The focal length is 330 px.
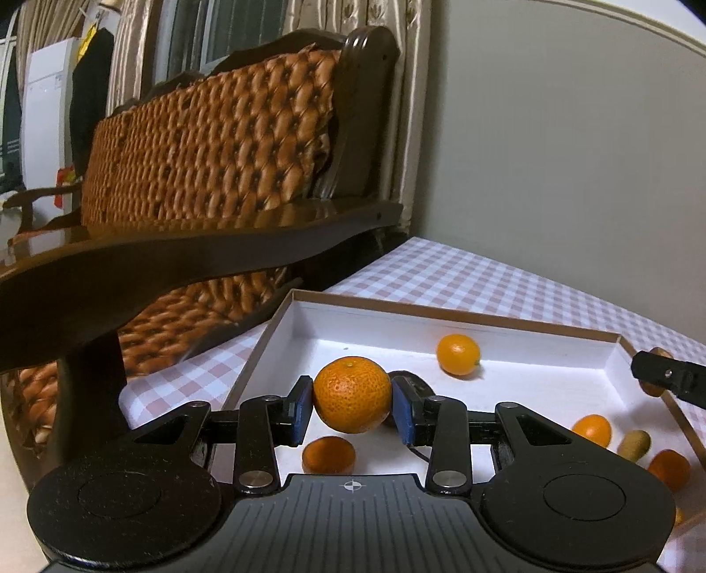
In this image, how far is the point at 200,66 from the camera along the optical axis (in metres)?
0.957

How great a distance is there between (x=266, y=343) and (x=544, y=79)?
600 mm

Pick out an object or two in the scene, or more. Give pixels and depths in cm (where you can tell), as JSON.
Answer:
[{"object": "greenish kumquat", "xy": [634, 443]}, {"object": "tufted orange cushion", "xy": [212, 168], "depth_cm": 59.2}, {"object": "shallow white box", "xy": [283, 322], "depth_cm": 24.4}, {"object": "round mandarin", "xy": [352, 395], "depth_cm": 13.3}]

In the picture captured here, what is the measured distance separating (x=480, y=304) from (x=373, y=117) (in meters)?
0.365

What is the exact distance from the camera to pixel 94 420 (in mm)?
202

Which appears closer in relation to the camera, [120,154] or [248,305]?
[248,305]

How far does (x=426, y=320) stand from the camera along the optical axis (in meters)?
0.265

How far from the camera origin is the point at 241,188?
0.545 metres

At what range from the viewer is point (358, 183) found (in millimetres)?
535

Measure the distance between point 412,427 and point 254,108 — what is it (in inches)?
24.51

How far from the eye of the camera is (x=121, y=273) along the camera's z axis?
19.6 centimetres

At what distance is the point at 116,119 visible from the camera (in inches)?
37.50

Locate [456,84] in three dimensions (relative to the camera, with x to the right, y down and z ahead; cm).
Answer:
(19.3, -41.0, 49.5)

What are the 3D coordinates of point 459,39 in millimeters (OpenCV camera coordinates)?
(202, -500, 449)

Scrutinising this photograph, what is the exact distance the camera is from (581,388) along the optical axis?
0.245 meters

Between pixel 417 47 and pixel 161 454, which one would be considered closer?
pixel 161 454

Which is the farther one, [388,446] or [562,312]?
[562,312]

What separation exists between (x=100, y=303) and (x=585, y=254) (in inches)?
26.03
